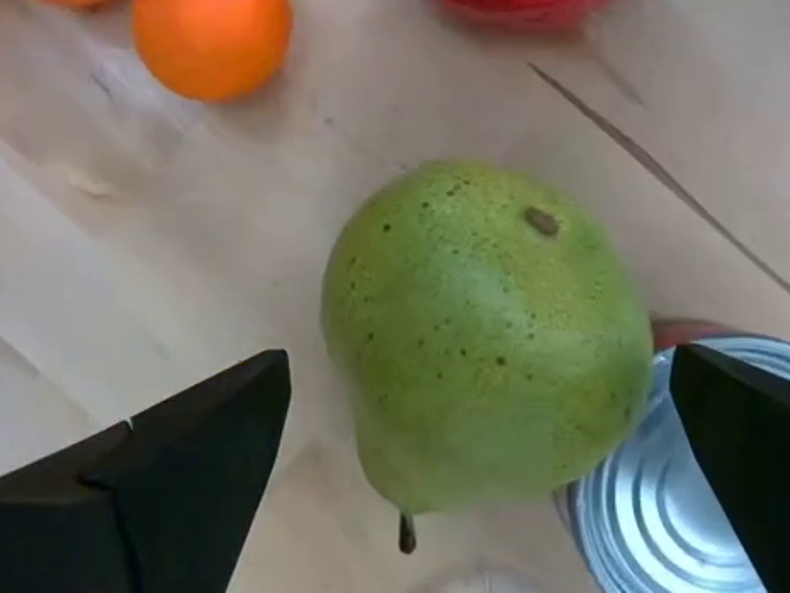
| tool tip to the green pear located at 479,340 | 1.1 cm |
